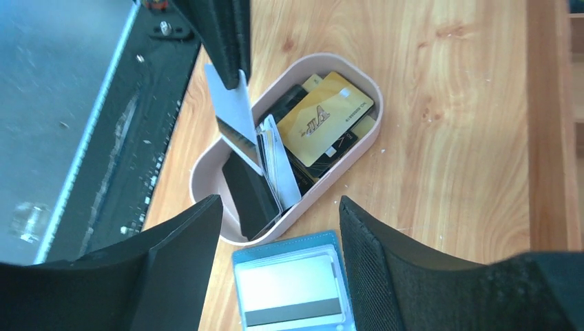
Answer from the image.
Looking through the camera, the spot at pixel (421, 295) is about 0.055 m away.
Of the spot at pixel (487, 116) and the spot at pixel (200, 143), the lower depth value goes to the spot at pixel (487, 116).
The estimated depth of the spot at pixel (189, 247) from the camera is 0.104 m.
